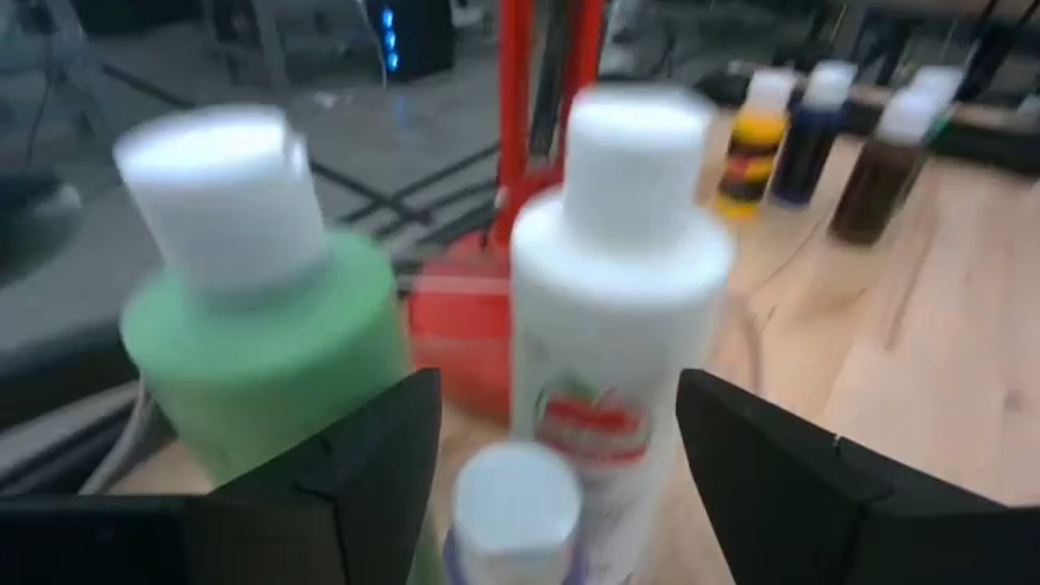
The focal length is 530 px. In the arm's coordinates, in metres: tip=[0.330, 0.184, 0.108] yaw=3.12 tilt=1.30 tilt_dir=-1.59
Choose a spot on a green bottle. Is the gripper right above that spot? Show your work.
Green bottle: at (260, 309)
Going straight down, the gripper lands: below the picture
Error right in the picture ~ -0.056 m
Error up in the picture ~ -0.005 m (as if seen from straight overhead; perspective puts the point's pixel above the landing spot)
Picture right, in the arm's axes = (cos(yaw), sin(yaw)) = (cos(3.12), sin(3.12)) = (-1.000, 0.022)
Picture up, in the arm's axes = (-sin(yaw), cos(yaw)) = (-0.022, -1.000)
Move = error right * picture right + error up * picture up = -0.056 * (-1.000, 0.022) + (-0.005) * (-0.022, -1.000) = (0.056, 0.004) m
Target = tip + move = (0.330, 0.184) + (0.056, 0.004) = (0.386, 0.188) m
Length of the move = sqrt(0.056**2 + 0.004**2) = 0.056 m
Lined up (within 0.02 m)? 0.056 >= 0.02, so no
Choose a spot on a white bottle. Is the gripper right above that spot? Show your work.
White bottle: at (626, 278)
Going straight down, the gripper lands: below the picture
Error right in the picture ~ 0.010 m
Error up in the picture ~ 0.006 m
Picture right, in the arm's axes = (cos(yaw), sin(yaw)) = (cos(3.12), sin(3.12)) = (-1.000, 0.022)
Picture up, in the arm's axes = (-sin(yaw), cos(yaw)) = (-0.022, -1.000)
Move = error right * picture right + error up * picture up = 0.010 * (-1.000, 0.022) + 0.006 * (-0.022, -1.000) = (-0.010, -0.006) m
Target = tip + move = (0.330, 0.184) + (-0.010, -0.006) = (0.320, 0.178) m
Length of the move = sqrt((-0.010)**2 + (-0.006)**2) = 0.012 m
Lined up (within 0.02 m)? 0.012 < 0.02, so yes
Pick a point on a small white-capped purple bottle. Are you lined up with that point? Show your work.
Small white-capped purple bottle: at (512, 504)
Going straight down, the gripper lands: below the picture
Error right in the picture ~ -0.013 m
Error up in the picture ~ -0.016 m (as if seen from straight overhead; perspective puts the point's pixel above the landing spot)
Picture right, in the arm's axes = (cos(yaw), sin(yaw)) = (cos(3.12), sin(3.12)) = (-1.000, 0.022)
Picture up, in the arm's axes = (-sin(yaw), cos(yaw)) = (-0.022, -1.000)
Move = error right * picture right + error up * picture up = -0.013 * (-1.000, 0.022) + (-0.016) * (-0.022, -1.000) = (0.013, 0.016) m
Target = tip + move = (0.330, 0.184) + (0.013, 0.016) = (0.343, 0.200) m
Length of the move = sqrt(0.013**2 + 0.016**2) = 0.021 m
Lined up (within 0.02 m)? 0.021 >= 0.02, so no
